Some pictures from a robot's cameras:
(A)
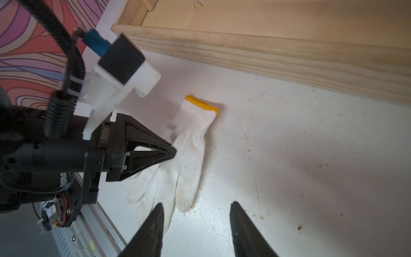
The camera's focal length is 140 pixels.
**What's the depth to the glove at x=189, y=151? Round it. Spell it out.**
twenty-two centimetres

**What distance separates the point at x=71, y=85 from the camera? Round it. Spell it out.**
eleven centimetres

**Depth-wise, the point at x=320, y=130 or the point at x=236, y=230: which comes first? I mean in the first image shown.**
the point at x=236, y=230

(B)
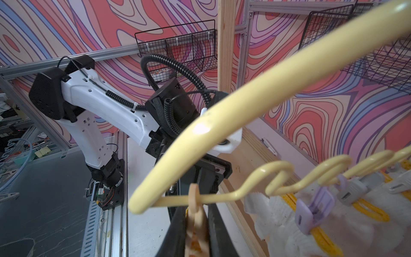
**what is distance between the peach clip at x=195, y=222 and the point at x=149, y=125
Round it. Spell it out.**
twenty-three centimetres

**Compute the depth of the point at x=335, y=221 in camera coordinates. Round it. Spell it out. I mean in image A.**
fifteen centimetres

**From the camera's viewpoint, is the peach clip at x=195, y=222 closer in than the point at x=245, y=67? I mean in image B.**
yep

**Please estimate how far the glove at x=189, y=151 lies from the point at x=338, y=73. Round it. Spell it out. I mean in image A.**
nineteen centimetres

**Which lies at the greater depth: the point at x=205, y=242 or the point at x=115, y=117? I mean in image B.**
the point at x=115, y=117

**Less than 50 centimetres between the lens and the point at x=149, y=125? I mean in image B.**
yep

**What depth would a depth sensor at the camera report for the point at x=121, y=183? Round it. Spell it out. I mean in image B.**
fifty-seven centimetres

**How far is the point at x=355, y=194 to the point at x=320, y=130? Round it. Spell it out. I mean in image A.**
seven centimetres

